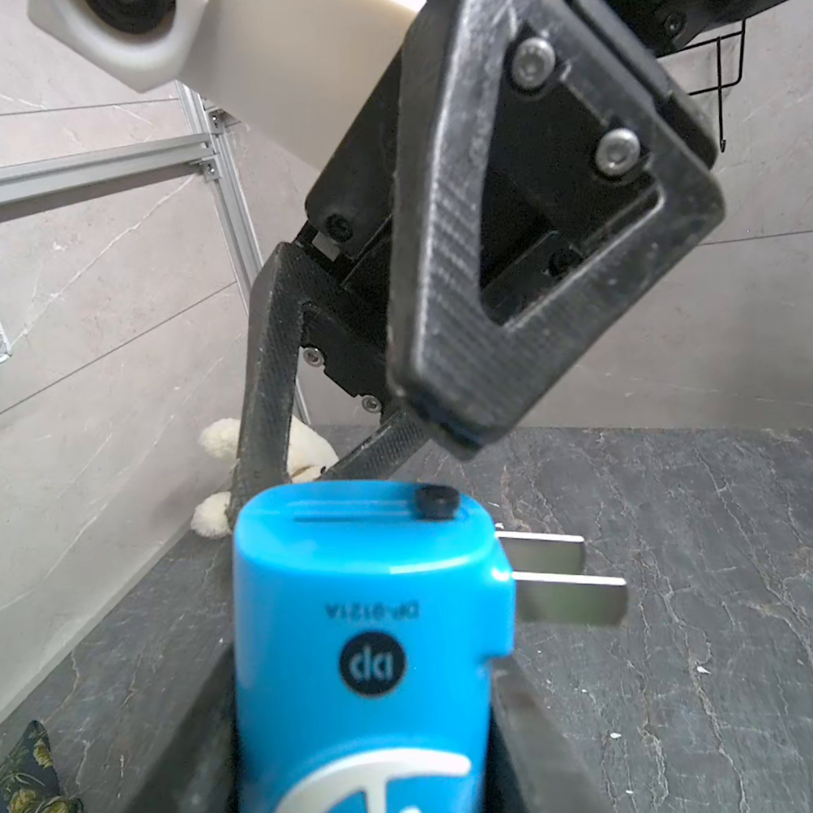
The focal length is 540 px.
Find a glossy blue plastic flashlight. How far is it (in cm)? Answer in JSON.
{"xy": [373, 568], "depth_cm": 6.8}
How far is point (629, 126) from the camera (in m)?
0.10
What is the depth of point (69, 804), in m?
0.38
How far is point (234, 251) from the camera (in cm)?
85.6
